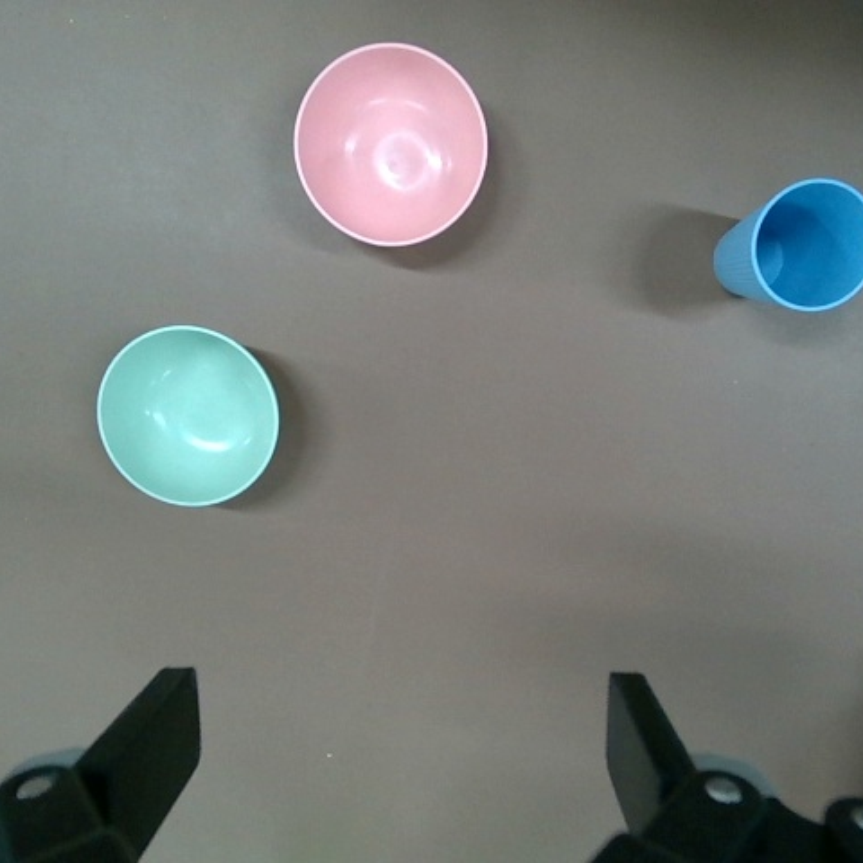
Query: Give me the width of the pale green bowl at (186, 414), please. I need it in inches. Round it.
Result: 5 inches
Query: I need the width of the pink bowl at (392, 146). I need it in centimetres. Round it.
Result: 13 centimetres
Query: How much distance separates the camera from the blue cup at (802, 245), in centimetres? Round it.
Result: 51 centimetres
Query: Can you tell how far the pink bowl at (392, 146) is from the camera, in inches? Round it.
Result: 20 inches
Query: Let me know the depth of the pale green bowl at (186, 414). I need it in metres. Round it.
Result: 0.56 metres
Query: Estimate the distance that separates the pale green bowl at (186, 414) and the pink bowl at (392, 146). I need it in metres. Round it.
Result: 0.26 metres
